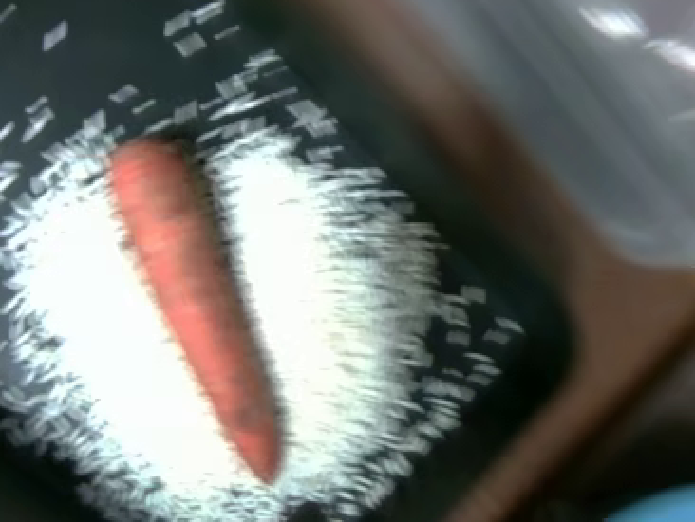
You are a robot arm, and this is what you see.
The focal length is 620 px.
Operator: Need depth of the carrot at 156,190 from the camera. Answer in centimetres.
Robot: About 20.3 centimetres
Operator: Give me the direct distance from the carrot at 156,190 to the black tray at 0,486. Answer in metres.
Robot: About 0.114 metres
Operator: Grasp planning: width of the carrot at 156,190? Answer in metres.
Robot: About 0.026 metres
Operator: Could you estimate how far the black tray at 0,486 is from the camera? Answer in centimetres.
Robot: About 20.7 centimetres
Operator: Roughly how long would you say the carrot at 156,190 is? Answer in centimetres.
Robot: About 12.9 centimetres
